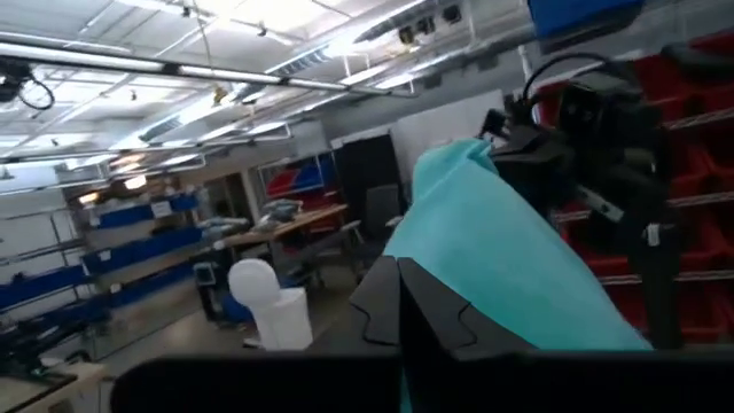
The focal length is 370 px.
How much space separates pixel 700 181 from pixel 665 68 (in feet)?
1.72

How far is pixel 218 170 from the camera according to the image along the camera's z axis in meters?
5.04

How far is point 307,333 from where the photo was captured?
2922 mm

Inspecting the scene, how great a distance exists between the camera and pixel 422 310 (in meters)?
0.07

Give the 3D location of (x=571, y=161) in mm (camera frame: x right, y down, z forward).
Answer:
(158, -38, 290)

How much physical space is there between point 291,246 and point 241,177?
140.4cm

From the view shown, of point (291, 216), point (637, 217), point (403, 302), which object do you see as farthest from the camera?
point (291, 216)

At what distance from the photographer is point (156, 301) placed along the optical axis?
192.30 inches

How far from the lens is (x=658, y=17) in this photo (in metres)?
2.65

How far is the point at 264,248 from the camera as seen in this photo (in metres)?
3.94

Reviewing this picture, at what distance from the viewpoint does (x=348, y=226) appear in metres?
4.50

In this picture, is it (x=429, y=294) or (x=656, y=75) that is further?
(x=656, y=75)

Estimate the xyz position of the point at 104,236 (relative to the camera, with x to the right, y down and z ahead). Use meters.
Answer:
(-3.301, 0.335, 4.577)

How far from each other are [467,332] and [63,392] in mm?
2453

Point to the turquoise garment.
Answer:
(484, 250)

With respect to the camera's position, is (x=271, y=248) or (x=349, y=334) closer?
(x=349, y=334)

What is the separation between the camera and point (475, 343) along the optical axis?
0.06m

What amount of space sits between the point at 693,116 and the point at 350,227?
338.0 centimetres
